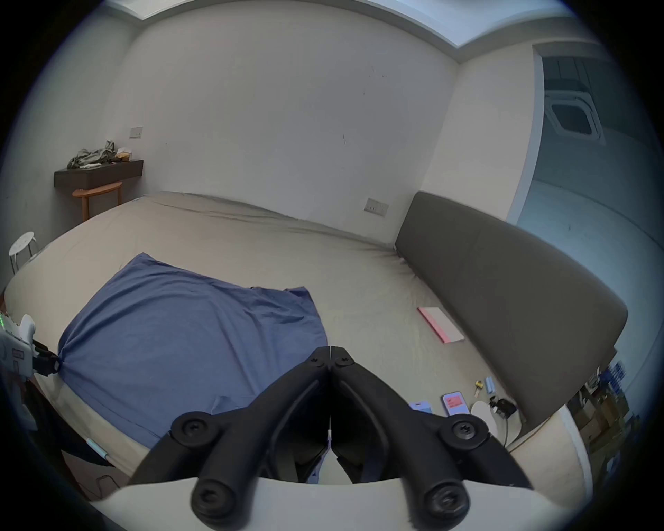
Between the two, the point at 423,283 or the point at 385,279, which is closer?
the point at 385,279

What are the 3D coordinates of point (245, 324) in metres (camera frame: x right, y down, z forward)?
(-0.220, 0.148, 0.454)

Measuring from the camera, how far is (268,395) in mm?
63

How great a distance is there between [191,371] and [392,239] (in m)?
1.54

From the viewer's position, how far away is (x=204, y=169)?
1.13 meters

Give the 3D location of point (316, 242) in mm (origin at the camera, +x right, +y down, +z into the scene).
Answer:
(-88, -131, 1094)

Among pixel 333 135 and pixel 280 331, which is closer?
pixel 280 331

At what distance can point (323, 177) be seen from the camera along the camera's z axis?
4.210 ft

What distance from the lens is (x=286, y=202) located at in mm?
1336

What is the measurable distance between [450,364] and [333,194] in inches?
48.71

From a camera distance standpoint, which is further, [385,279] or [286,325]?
[385,279]

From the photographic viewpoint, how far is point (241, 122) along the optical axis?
102.3cm

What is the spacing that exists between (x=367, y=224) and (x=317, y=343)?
1166 mm

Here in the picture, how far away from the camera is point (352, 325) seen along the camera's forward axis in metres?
0.58

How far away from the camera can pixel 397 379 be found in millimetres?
440

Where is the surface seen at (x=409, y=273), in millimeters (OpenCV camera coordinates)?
(470, 45, 1133)

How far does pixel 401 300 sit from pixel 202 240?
90.5 cm

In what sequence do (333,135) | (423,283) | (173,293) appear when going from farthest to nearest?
(333,135) → (423,283) → (173,293)

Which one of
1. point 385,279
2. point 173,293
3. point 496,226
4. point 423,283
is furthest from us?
point 423,283

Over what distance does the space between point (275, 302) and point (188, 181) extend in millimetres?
1344

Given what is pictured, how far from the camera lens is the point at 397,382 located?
43.0 centimetres

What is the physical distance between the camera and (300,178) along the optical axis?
1.27 metres

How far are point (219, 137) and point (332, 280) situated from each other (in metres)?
1.28
